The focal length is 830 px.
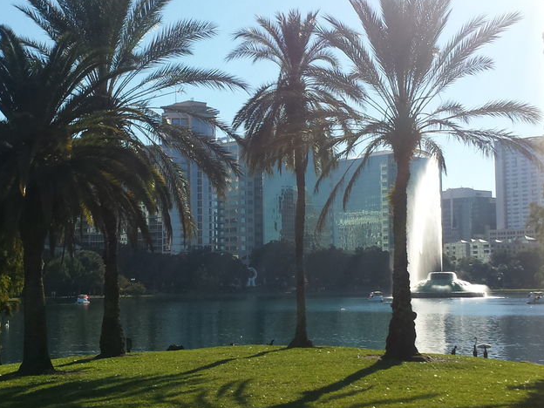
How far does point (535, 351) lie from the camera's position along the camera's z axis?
45.9 metres

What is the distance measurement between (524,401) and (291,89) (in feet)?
50.4

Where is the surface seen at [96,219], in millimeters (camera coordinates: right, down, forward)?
(-5136, 446, 24019)

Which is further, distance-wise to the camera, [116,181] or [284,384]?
[116,181]

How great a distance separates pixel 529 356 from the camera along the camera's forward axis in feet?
142

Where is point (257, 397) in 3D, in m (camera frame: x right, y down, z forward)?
(-0.29, 3.73, 16.12)

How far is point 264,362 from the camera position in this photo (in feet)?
76.0

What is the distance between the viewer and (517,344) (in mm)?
50659

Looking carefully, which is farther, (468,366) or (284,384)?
(468,366)

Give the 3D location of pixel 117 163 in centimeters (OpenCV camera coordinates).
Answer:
(-424, -111, 2250)

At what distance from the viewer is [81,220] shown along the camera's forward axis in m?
24.7

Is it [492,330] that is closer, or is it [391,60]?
[391,60]

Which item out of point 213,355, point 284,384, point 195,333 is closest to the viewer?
point 284,384

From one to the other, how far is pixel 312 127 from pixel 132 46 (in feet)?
24.4

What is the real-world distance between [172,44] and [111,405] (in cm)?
1443

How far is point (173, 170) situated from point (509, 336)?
37.3 m

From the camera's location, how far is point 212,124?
2710cm

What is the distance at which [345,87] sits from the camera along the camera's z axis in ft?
82.8

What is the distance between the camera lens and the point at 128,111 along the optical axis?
76.4ft

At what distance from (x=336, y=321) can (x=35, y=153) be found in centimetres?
5755

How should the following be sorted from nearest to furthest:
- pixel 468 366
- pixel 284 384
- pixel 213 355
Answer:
pixel 284 384
pixel 468 366
pixel 213 355

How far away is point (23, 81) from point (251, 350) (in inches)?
473

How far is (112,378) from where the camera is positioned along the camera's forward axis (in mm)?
20042
